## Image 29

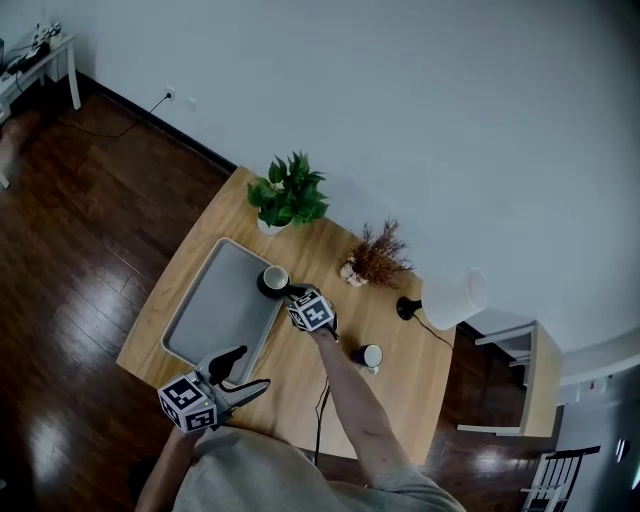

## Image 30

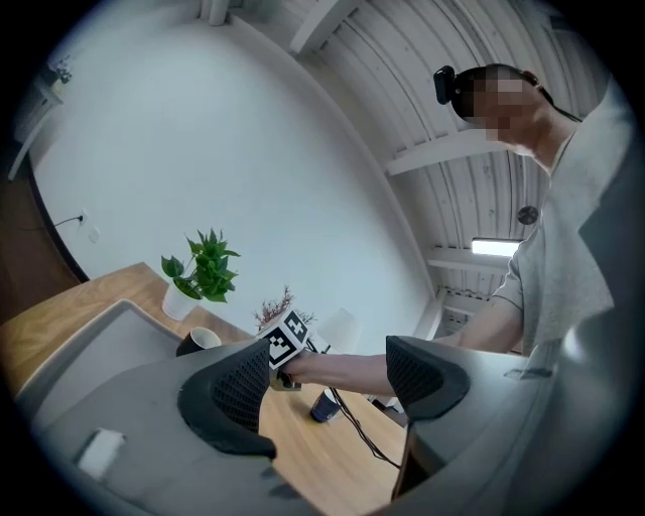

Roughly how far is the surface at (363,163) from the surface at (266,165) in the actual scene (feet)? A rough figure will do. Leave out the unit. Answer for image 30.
3
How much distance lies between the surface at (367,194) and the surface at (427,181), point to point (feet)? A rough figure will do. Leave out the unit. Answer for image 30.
3
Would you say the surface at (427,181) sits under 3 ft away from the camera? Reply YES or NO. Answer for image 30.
NO.
